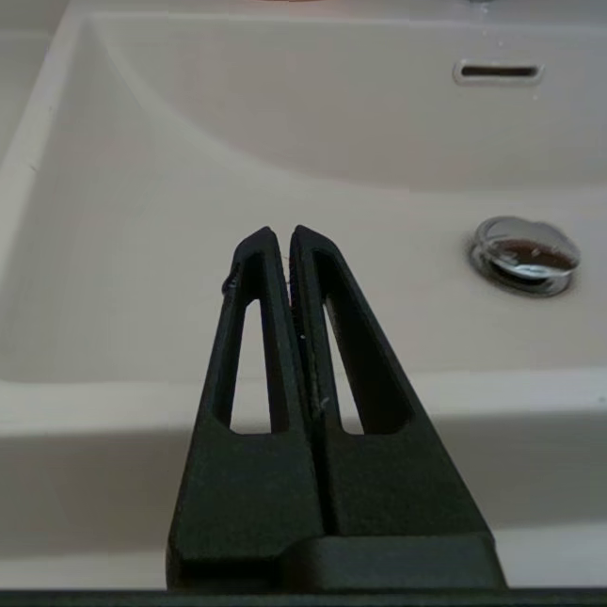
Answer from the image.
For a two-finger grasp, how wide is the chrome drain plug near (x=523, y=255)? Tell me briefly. About 2.6 inches, judging by the image.
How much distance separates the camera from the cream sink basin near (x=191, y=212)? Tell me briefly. Close to 14.9 inches.
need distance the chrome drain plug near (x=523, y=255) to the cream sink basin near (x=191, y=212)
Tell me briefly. Roughly 8.5 inches.
